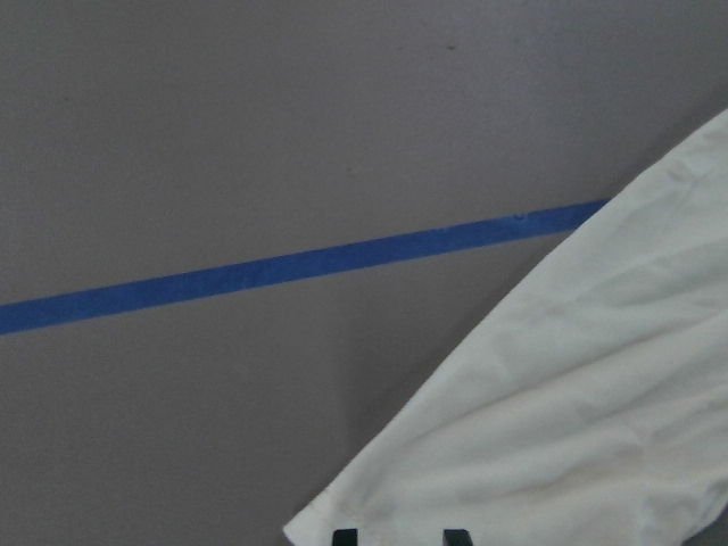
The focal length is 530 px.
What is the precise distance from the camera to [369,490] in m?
0.175

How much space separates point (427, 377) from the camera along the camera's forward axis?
0.621 ft

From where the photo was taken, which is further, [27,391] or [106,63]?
[106,63]

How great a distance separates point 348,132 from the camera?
20.6cm

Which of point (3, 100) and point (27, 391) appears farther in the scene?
point (3, 100)

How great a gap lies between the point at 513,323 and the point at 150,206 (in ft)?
0.452

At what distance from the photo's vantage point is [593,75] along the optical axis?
224mm

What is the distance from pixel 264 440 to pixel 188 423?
26mm

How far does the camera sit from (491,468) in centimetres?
18.1

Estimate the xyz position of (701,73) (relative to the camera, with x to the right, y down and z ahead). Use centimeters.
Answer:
(14.8, -8.9, 23.1)

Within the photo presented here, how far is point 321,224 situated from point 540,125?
0.327 feet

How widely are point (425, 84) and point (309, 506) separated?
164 mm

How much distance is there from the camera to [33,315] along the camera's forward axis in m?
0.179

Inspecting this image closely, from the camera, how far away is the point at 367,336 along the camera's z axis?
0.190 m

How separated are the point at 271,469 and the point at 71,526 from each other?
0.064 meters

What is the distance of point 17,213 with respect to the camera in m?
0.186

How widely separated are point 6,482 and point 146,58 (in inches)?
6.18

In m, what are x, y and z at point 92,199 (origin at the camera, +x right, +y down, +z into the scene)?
(-0.098, -0.027, 0.190)

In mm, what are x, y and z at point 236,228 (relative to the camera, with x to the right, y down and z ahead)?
(-47, -18, 193)

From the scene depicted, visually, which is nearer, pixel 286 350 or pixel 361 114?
pixel 286 350

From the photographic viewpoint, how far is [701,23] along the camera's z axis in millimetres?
237
